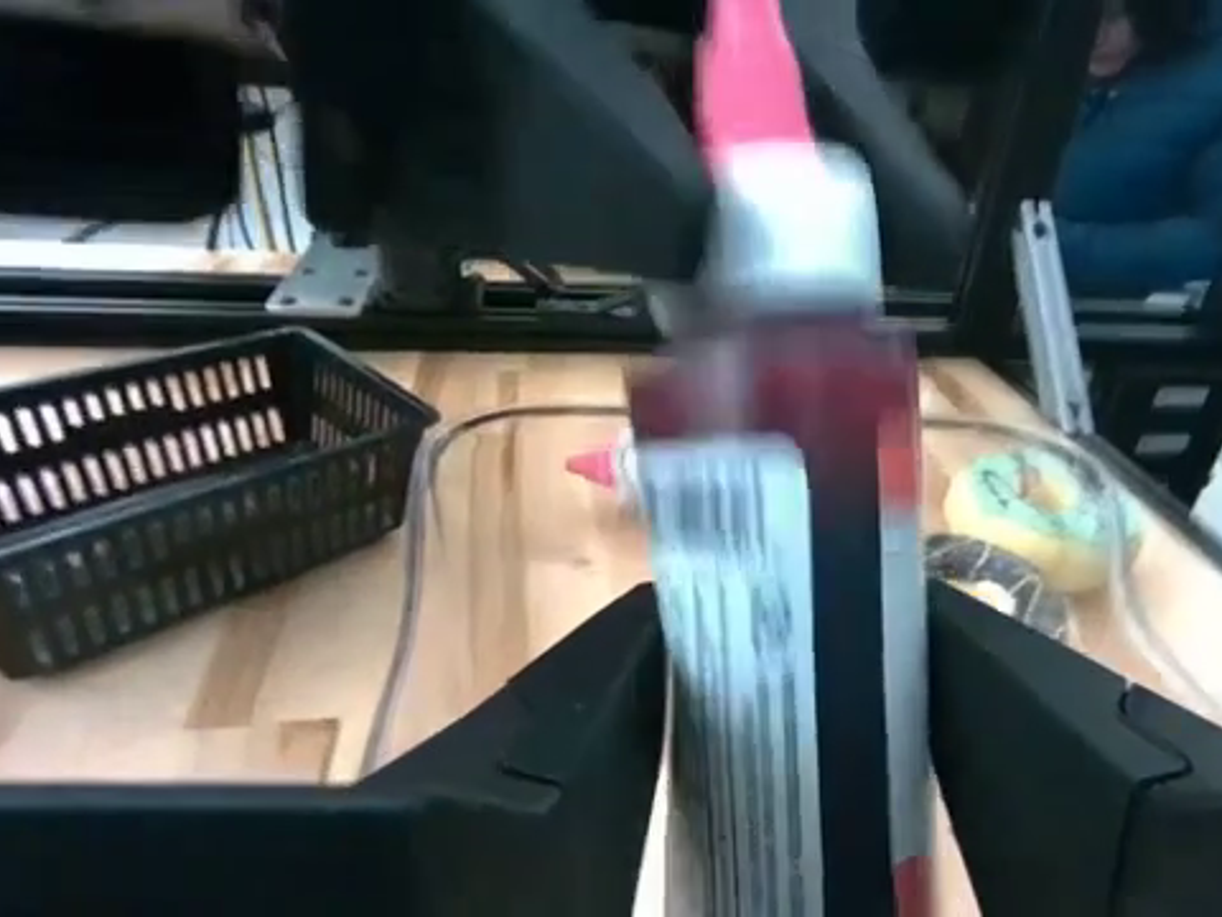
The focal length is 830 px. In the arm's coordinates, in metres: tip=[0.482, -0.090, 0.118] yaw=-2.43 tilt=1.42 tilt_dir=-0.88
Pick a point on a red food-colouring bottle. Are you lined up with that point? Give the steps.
Red food-colouring bottle: at (777, 454)
Where the gripper would land if lowered vertically: (796, 609)
Offset right in the picture ≈ -0.009 m
Offset up in the picture ≈ -0.016 m (as if seen from straight overhead; perspective puts the point's pixel above the landing spot)
Picture right, in the arm's axes = (cos(yaw), sin(yaw)) = (cos(-2.43), sin(-2.43)) = (-0.757, -0.653)
Picture up, in the arm's axes = (-sin(yaw), cos(yaw)) = (0.653, -0.757)
Move = offset right * picture right + offset up * picture up = -0.009 * (-0.757, -0.653) + (-0.016) * (0.653, -0.757) = (-0.004, 0.018) m
New position = tip + move = (0.482, -0.090) + (-0.004, 0.018) = (0.478, -0.072) m
Length of the move = sqrt((-0.004)^2 + 0.018^2) = 0.018 m
Lined up (within 0.02 m)? 0.018 < 0.02, so yes
